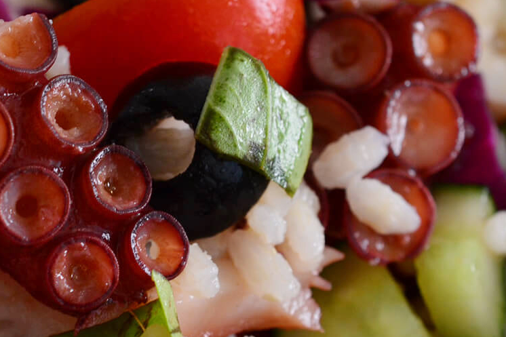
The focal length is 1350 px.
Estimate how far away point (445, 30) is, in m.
0.19
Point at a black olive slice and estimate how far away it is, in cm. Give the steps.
Position in the image: (204, 175)
Opposite edges: (147, 84), (228, 226)
Size in pixels = √((228 - 147)² + (226 - 84)²) = 163 px
Actual size ≈ 2.0 cm
Depth = focal length × actual size / size in pixels = 1350 × 2.0 / 163 = 16.6 cm
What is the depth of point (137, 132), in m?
0.16
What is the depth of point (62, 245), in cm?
15.0
